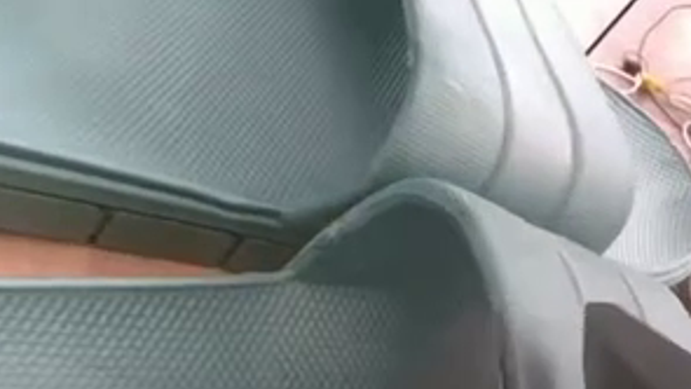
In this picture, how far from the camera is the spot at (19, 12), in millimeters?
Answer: 161
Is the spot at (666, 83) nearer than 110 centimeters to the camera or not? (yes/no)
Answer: no
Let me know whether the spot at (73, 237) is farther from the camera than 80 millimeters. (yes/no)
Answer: yes
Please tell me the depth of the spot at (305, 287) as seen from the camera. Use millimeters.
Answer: 148
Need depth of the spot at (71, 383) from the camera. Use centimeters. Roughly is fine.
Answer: 12
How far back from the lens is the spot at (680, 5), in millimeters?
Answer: 2978
